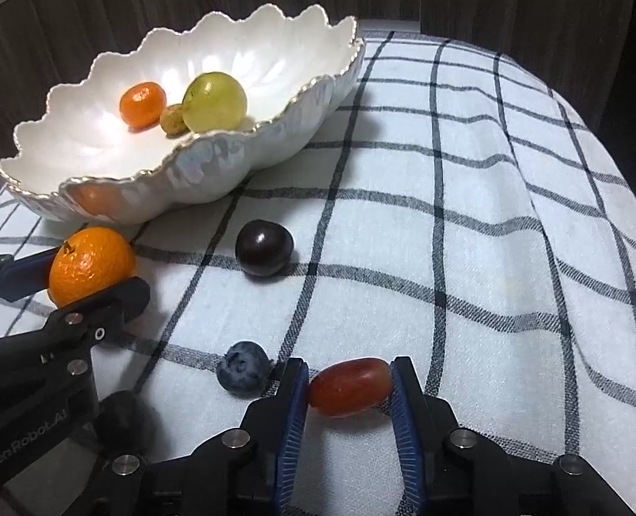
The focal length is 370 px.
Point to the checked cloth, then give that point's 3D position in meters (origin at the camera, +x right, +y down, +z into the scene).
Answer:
(463, 227), at (0.073, -0.016, 0.177)

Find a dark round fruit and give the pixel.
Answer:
(121, 420)

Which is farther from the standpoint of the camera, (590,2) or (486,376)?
(590,2)

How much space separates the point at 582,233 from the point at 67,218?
0.943ft

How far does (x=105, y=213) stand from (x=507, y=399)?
0.651 ft

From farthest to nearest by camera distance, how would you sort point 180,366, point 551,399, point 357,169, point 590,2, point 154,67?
point 590,2, point 154,67, point 357,169, point 180,366, point 551,399

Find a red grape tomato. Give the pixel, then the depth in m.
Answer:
(350,387), 0.107 m

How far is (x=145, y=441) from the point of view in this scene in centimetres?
12.1

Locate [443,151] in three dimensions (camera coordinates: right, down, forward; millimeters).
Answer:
(78, -68, 220)

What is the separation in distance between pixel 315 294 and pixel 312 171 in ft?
0.300

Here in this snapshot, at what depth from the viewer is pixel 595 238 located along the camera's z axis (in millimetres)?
154

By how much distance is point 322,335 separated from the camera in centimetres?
15.4

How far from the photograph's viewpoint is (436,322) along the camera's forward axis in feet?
0.483

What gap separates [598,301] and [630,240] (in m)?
0.054

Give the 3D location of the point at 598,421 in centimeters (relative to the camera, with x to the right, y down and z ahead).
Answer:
(9.8, 5.8, 9.4)

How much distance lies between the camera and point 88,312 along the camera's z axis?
0.407 feet

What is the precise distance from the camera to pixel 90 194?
0.487 feet

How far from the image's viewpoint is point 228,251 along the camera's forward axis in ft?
0.638

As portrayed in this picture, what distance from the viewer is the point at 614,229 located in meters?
0.151

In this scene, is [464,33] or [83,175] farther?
[464,33]
